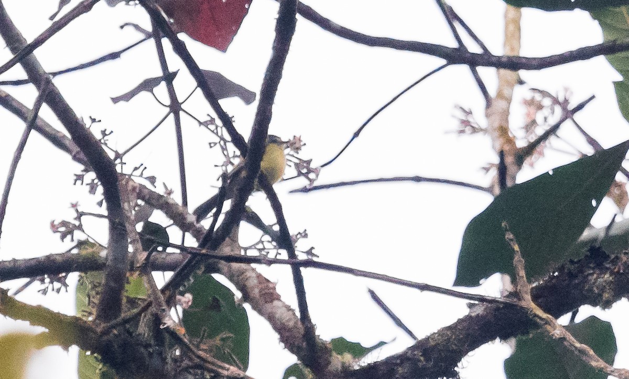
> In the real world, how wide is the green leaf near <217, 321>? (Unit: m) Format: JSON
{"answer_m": 0.054}
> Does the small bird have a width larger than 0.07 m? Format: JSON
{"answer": false}
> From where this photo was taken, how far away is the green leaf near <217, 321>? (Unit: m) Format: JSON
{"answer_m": 0.763}
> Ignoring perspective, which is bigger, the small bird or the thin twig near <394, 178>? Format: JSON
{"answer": "thin twig"}
